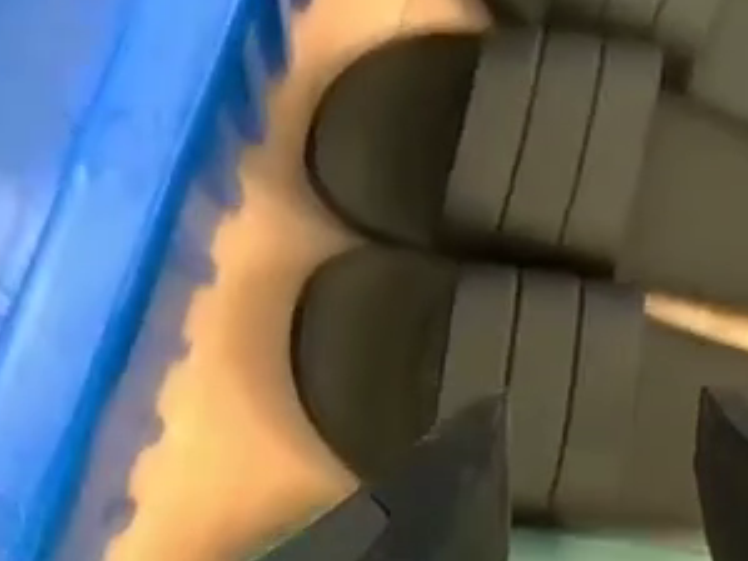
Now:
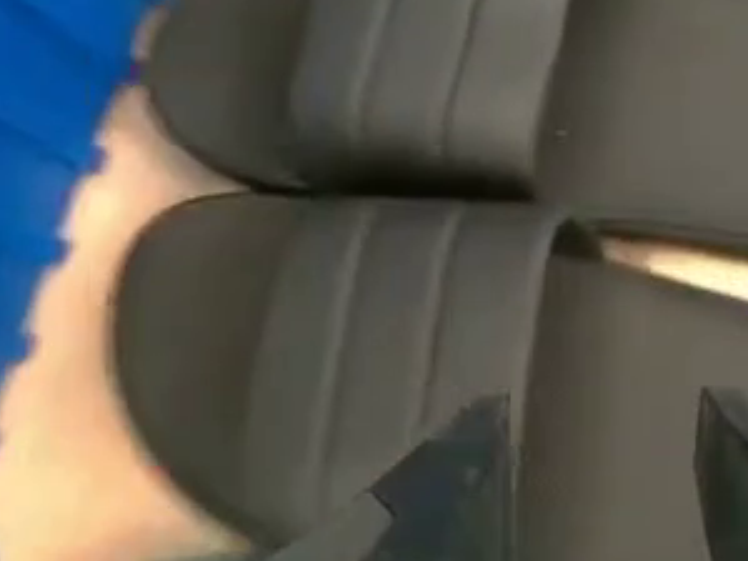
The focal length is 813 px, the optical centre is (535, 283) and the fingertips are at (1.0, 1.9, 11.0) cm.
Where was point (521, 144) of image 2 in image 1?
[614, 241]
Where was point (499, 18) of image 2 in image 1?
[600, 156]
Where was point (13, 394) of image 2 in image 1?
[170, 384]
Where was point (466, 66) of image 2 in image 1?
[579, 186]
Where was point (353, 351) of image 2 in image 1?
[511, 371]
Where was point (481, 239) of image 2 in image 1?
[595, 305]
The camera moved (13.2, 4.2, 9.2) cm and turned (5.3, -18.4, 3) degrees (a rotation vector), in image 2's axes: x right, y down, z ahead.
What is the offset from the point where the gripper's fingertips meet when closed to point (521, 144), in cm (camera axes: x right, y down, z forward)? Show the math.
Same point in image 1: (614, 241)
Lens distortion: small
Corrected for the turn = (614, 241) rotated by (-5.3, 18.4, -3) degrees = (895, 305)
Parallax in x = 895 - 521 = 374 px
Pixels from centre = 895 - 535 = 360 px
Depth = (focal length * move right - pixels from centre * move ahead) / parallax = (813 * 13.2 - 360 * 9.2) / 374 = (10731.6 - 3312) / 374 = 7419.6 / 374 = 19.8 cm
Right of the camera = (x - centre x) * depth / focal length = (521 - 535) * 19.8 / 813 = -0.3 cm
Down from the camera = (y - centre y) * depth / focal length = (144 - 283) * 19.8 / 813 = -3.4 cm
From the fingertips = (right, down, depth) - fingertips = (-0.3, -3.4, 19.8) - (1.0, 1.9, 11.0) = (-1.3, -5.3, 8.8) cm
Between the fingers? no
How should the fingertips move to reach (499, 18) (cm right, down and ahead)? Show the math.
Same point in image 1: (600, 156)
Lens distortion: small
Corrected for the turn = (600, 156) rotated by (-5.3, 18.4, -3) degrees = (872, 215)
Parallax in x = 872 - 499 = 373 px
Pixels from centre = 872 - 535 = 337 px
Depth = (focal length * move right - pixels from centre * move ahead) / parallax = (813 * 13.2 - 337 * 9.2) / 373 = (10731.6 - 3100.4) / 373 = 7631.2 / 373 = 20.5 cm
Right of the camera = (x - centre x) * depth / focal length = (499 - 535) * 20.5 / 813 = -0.9 cm
Down from the camera = (y - centre y) * depth / focal length = (18 - 283) * 20.5 / 813 = -6.7 cm
From the fingertips = (right, down, depth) - fingertips = (-0.9, -6.7, 20.5) - (1.0, 1.9, 11.0) = (-1.9, -8.6, 9.5) cm
Between the fingers? no
